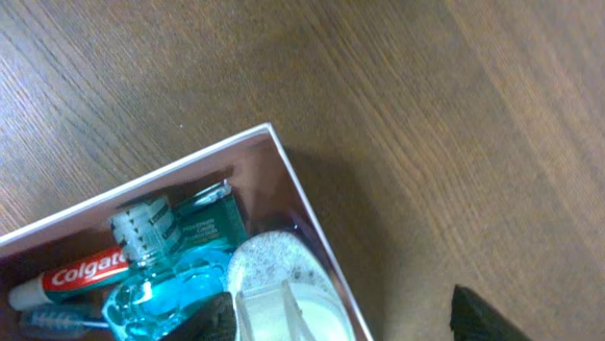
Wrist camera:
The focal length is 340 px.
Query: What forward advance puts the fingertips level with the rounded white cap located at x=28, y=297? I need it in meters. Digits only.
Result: 0.084
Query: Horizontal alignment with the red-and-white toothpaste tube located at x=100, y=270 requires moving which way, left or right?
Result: left
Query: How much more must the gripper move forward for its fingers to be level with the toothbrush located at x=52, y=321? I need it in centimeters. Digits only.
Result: 7.8
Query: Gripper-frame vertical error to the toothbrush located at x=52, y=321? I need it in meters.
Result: 0.088 down
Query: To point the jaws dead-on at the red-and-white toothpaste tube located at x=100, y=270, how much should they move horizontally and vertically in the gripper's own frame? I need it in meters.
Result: 0.142 to the left and 0.061 down
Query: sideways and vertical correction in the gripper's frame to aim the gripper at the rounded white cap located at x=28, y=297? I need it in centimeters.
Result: 18.3 to the left and 7.4 down
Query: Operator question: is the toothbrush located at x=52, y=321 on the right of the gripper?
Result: No
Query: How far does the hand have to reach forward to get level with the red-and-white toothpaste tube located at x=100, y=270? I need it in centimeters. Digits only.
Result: 9.3
